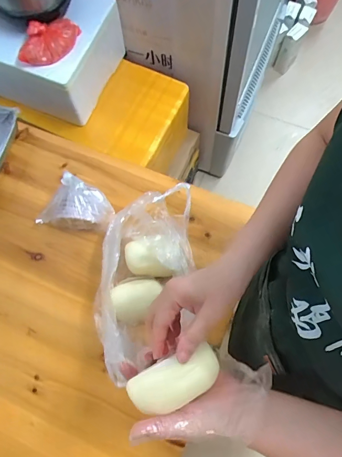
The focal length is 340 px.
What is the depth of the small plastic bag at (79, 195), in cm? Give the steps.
Edges: (55, 193), (108, 223)
Real size ≈ 11.0 cm
Size in pixels = √((108 - 55)² + (223 - 193)²) = 61 px
Distance from the camera = focal length × real size / size in pixels = 340 × 11.0 / 61 = 61.3 cm
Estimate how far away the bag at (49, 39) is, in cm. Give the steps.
Edges: (17, 58), (80, 30)
Real size ≈ 14.6 cm
Size in pixels = √((80 - 17)² + (58 - 30)²) = 69 px
Distance from the camera = focal length × real size / size in pixels = 340 × 14.6 / 69 = 71.9 cm
